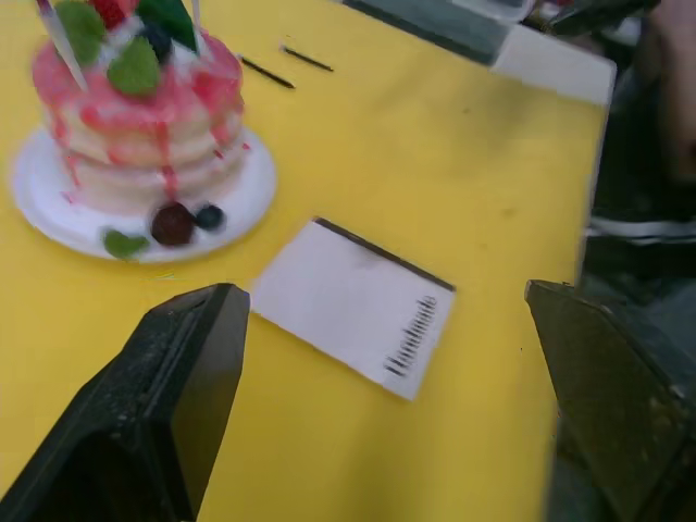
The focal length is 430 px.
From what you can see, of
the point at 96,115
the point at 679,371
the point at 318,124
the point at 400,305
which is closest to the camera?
the point at 679,371

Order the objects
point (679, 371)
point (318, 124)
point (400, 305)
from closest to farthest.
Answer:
point (679, 371) → point (400, 305) → point (318, 124)

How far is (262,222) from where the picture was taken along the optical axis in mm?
224

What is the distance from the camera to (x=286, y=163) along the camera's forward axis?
25.7 cm

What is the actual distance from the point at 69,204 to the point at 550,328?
0.190 m

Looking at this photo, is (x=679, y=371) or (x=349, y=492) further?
(x=349, y=492)

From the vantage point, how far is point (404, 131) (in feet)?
0.995

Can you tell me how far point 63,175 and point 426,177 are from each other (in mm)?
196

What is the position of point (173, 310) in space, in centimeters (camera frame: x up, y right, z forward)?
(-0.9, -3.1, 7.7)

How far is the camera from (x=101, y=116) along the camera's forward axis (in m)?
0.151

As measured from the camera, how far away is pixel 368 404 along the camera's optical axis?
0.173 m

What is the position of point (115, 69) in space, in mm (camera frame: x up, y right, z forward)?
(65, -79, 148)

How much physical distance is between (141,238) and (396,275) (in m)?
0.117

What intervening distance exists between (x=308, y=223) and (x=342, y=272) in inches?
1.33

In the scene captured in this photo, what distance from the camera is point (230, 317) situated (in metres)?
0.084

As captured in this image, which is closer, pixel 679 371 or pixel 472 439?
pixel 679 371

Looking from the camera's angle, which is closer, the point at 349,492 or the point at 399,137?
the point at 349,492

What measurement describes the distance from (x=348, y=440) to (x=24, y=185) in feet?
0.576

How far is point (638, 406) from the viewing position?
0.063m

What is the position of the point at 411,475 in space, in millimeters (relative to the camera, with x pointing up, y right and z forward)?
(-81, 25, 160)

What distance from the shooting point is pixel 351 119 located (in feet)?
0.981

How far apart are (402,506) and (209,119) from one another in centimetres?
16.4

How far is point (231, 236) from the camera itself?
203 millimetres
